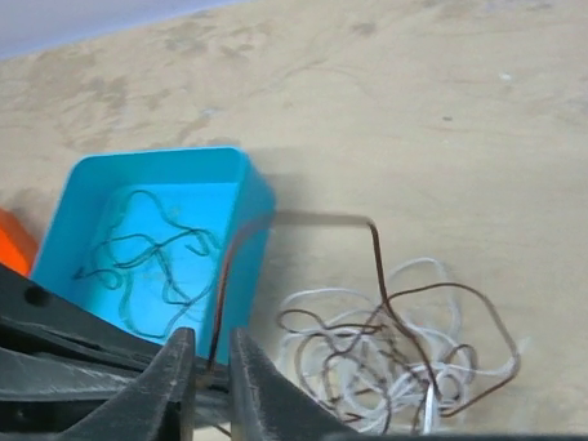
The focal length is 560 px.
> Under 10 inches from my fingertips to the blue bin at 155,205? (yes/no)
No.
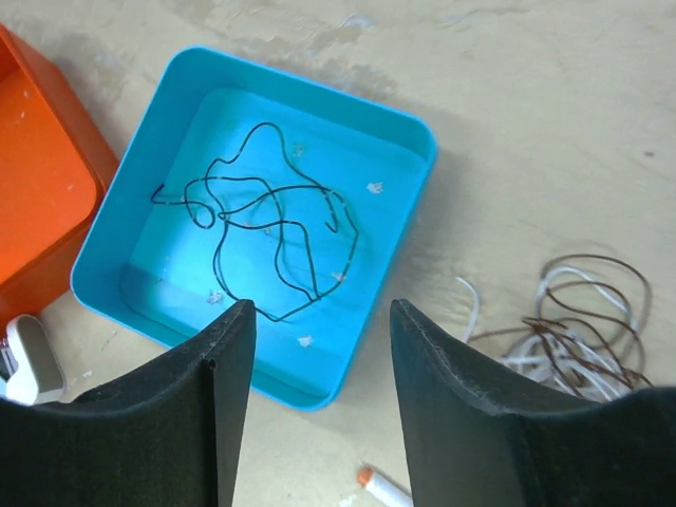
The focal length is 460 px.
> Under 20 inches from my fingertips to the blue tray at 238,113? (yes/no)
Yes.
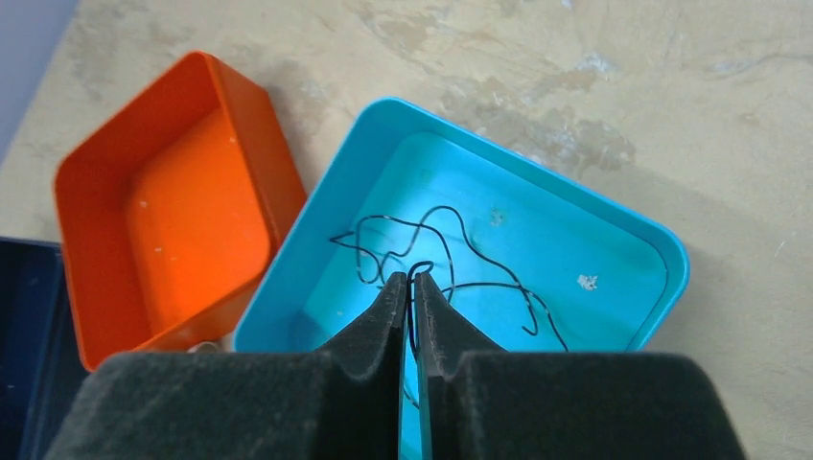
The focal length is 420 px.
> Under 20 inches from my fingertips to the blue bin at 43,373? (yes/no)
Yes.
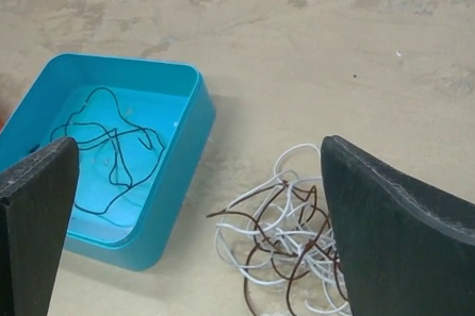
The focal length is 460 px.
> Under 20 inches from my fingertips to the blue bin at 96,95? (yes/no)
Yes.
